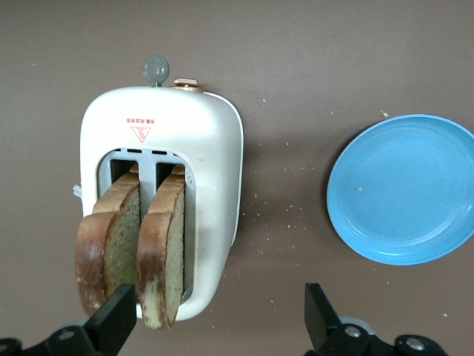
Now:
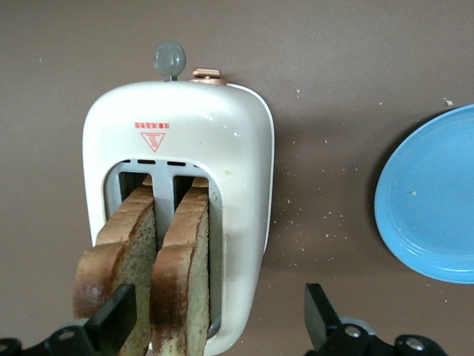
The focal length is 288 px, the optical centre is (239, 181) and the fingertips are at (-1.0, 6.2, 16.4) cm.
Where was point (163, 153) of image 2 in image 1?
[149, 143]
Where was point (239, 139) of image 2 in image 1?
[211, 134]
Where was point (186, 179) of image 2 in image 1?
[166, 167]
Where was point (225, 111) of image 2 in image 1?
[200, 112]
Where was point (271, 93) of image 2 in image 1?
[241, 102]
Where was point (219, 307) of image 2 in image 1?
[191, 275]
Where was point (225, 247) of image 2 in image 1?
[197, 221]
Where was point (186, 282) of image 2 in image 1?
[166, 237]
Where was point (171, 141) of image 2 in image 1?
[155, 134]
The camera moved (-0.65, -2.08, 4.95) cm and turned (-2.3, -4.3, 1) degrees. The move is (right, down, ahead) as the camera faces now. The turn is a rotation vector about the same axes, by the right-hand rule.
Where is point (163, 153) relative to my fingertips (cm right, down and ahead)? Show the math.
In image 1: (149, 143)
Lens distortion: small
Without the rotation = (149, 143) rotated by (2.3, 4.3, -1) degrees = (171, 133)
Disparity in y = 133 - 153 = -20 px
Pixels from centre = 133 - 181 = -48 px
Depth = (focal length * move down - pixels from centre * move ahead) / disparity = (288 * (-2.08) - (-48) * 4.95) / (-20) = (-599.04 - (-237.6)) / (-20) = -361.44 / (-20) = 18.1 cm
Right of the camera = (x - centre x) * depth / focal length = (163 - 239) * 18.1 / 288 = -4.8 cm
Down from the camera = (y - centre y) * depth / focal length = (153 - 181) * 18.1 / 288 = -1.8 cm
From the fingertips = (right, down, depth) - fingertips = (-4.8, -1.8, 18.1) - (-1.0, 6.2, 16.4) = (-3.8, -8.0, 1.7) cm
Between the fingers? no
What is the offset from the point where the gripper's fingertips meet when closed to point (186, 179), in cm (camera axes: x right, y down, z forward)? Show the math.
In image 1: (166, 167)
Lens distortion: small
Without the rotation = (166, 167) rotated by (2.3, 4.3, -1) degrees = (188, 157)
Disparity in y = 157 - 179 = -22 px
Pixels from centre = 157 - 181 = -24 px
Depth = (focal length * move down - pixels from centre * move ahead) / disparity = (288 * (-2.08) - (-24) * 4.95) / (-22) = (-599.04 - (-118.8)) / (-22) = -480.24 / (-22) = 21.8 cm
Right of the camera = (x - centre x) * depth / focal length = (186 - 239) * 21.8 / 288 = -4.0 cm
Down from the camera = (y - centre y) * depth / focal length = (179 - 181) * 21.8 / 288 = -0.2 cm
From the fingertips = (right, down, depth) - fingertips = (-4.0, -0.2, 21.8) - (-1.0, 6.2, 16.4) = (-3.0, -6.4, 5.4) cm
Between the fingers? no
